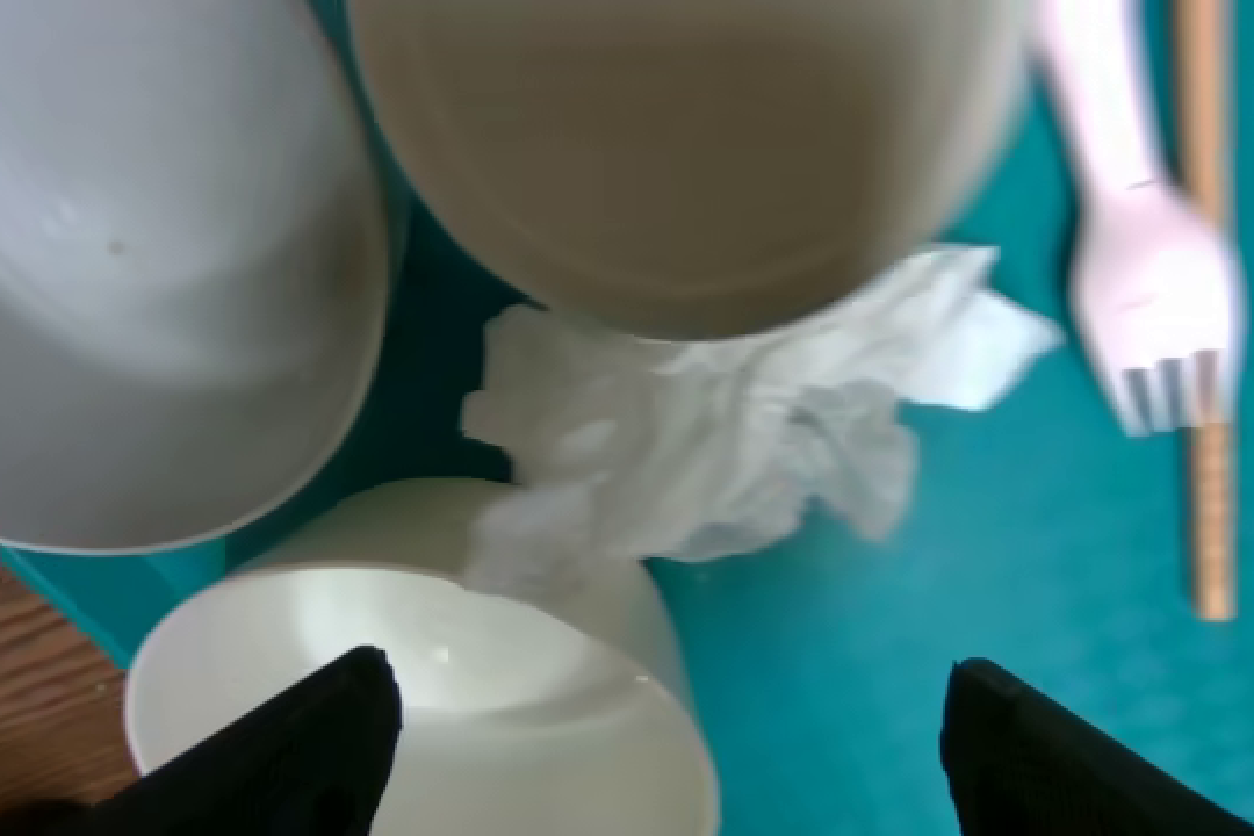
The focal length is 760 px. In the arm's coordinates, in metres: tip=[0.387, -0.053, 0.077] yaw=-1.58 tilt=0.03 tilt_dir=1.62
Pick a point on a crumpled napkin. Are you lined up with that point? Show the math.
Crumpled napkin: pixel (718, 442)
Going straight down, the gripper lands at: (677, 502)
Gap right in the image ~ 0.007 m
Gap up in the image ~ 0.010 m
Image right, in the arm's axes = (cos(yaw), sin(yaw)) = (cos(-1.58), sin(-1.58)) = (-0.009, -1.000)
Image up, in the arm's axes = (-sin(yaw), cos(yaw)) = (1.000, -0.009)
Move = gap right * image right + gap up * image up = 0.007 * (-0.009, -1.000) + 0.010 * (1.000, -0.009) = (0.010, -0.007) m
Target = tip + move = (0.387, -0.053) + (0.010, -0.007) = (0.397, -0.060) m
Distance to move = sqrt(0.010**2 + (-0.007)**2) = 0.012 m
Lined up (within 0.02 m)? 0.012 < 0.02, so yes
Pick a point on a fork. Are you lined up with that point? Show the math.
Fork: pixel (1148, 256)
Going straight down, the gripper lands at: (677, 502)
Gap right in the image ~ 0.085 m
Gap up in the image ~ 0.040 m
Image right, in the arm's axes = (cos(yaw), sin(yaw)) = (cos(-1.58), sin(-1.58)) = (-0.009, -1.000)
Image up, in the arm's axes = (-sin(yaw), cos(yaw)) = (1.000, -0.009)
Move = gap right * image right + gap up * image up = 0.085 * (-0.009, -1.000) + 0.040 * (1.000, -0.009) = (0.039, -0.085) m
Target = tip + move = (0.387, -0.053) + (0.039, -0.085) = (0.426, -0.138) m
Distance to move = sqrt(0.039**2 + (-0.085)**2) = 0.094 m
Lined up (within 0.02 m)? 0.094 >= 0.02, so no
